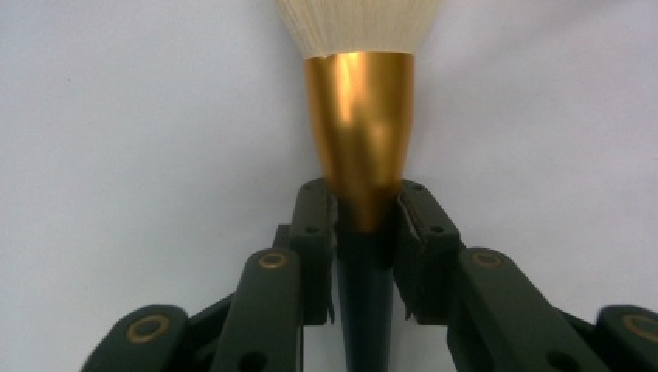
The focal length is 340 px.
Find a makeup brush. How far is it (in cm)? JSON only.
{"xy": [357, 36], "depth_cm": 6.9}
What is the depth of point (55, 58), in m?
0.10
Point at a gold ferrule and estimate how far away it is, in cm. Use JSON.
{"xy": [359, 81], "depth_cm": 7.0}
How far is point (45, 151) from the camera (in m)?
0.10
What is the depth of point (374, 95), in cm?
7.1
